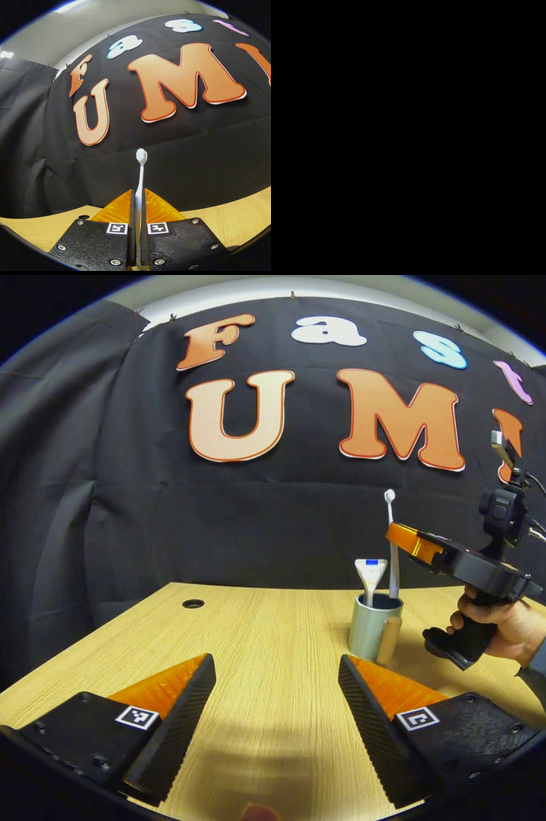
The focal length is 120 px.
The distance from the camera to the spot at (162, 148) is 36.5 centimeters.
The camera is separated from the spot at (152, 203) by 10.4 centimeters.
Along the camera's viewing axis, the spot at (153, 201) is 10.8 centimeters out.
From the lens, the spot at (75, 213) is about 45.1 centimeters away.
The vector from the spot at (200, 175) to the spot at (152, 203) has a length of 26.7 centimeters.
